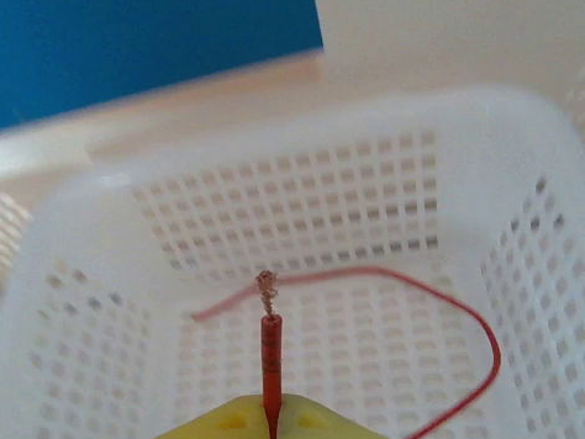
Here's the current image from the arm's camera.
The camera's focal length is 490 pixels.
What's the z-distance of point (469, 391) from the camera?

Roughly 24.5 cm

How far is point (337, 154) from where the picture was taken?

Roughly 25.2 cm

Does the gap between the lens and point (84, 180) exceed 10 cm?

Yes

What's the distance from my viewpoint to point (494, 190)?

Roughly 24.3 cm

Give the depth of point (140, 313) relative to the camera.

Roughly 28.4 cm

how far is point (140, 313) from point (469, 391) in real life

Roughly 18.8 cm

